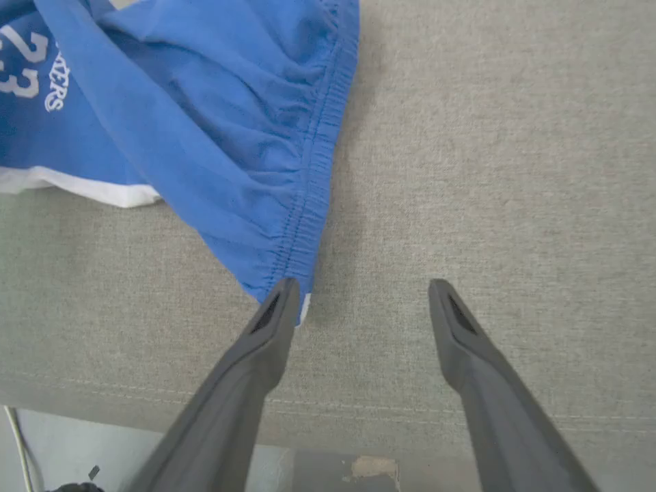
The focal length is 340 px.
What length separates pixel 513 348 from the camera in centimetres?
14.1

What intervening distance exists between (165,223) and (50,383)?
11.9 centimetres

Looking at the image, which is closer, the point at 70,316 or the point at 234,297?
the point at 234,297

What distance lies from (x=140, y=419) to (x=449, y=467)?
163 millimetres

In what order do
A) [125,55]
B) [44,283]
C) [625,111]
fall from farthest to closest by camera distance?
[44,283]
[125,55]
[625,111]

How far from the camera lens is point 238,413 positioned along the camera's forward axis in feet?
0.221

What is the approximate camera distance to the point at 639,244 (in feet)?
0.451

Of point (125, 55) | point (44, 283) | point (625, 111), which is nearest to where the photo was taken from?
point (625, 111)

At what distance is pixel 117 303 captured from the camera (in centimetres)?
20.6

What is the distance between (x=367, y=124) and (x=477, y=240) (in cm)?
8.8

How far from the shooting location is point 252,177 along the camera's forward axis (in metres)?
0.160

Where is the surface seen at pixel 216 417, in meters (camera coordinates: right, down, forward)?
(-0.021, 0.033, 0.065)

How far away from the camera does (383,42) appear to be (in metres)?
0.207

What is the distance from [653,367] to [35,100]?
369 mm

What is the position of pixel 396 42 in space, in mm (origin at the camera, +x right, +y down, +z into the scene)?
(41, -122, 205)

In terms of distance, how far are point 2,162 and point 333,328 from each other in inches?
9.20

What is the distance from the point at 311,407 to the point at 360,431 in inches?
1.04

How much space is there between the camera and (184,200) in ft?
0.532

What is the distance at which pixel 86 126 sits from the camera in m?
0.224

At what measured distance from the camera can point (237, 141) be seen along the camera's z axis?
16.9 cm

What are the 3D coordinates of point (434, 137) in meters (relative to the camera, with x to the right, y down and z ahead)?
(0.058, -0.059, 0.179)

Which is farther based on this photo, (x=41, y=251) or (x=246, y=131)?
(x=41, y=251)

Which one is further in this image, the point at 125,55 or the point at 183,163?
the point at 125,55
